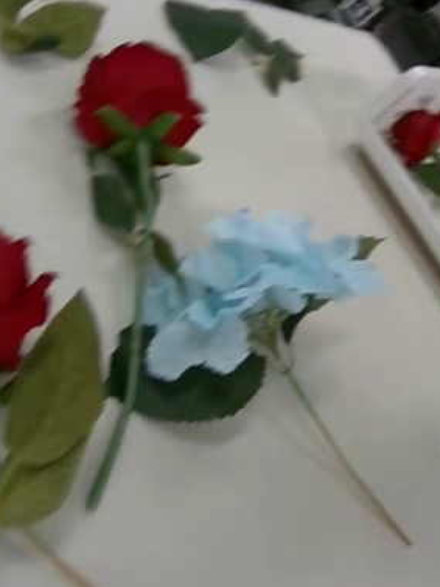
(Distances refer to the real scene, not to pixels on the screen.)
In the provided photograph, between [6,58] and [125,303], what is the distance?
19.7 cm

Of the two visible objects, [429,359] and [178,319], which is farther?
[429,359]

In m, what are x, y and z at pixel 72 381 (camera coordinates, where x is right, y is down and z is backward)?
(-0.064, 0.038, -0.270)

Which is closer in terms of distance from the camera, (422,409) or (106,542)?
(106,542)

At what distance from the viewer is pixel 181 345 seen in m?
0.36

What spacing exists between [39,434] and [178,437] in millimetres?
120

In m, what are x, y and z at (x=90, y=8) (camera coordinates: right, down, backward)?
(-0.100, -0.223, -0.481)

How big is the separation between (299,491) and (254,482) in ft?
0.14

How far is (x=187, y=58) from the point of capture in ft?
1.99

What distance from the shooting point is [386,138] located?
2.777ft

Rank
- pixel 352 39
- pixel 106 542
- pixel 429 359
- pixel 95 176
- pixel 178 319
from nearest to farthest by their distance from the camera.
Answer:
pixel 106 542, pixel 178 319, pixel 95 176, pixel 429 359, pixel 352 39

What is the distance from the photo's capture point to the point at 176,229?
46.5 centimetres

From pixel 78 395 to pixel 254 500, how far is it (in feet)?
0.54

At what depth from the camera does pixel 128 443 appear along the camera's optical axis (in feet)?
1.13

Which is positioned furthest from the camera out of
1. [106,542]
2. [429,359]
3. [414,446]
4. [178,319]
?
[429,359]

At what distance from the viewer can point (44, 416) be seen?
0.877 ft

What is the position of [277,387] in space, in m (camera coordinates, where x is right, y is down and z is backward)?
(0.043, 0.070, -0.451)

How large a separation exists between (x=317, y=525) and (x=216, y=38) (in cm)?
47.5

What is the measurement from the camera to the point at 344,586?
1.302ft

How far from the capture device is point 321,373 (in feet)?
1.63

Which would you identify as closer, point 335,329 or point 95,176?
point 95,176

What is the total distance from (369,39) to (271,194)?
0.67 meters

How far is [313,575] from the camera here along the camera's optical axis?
384mm
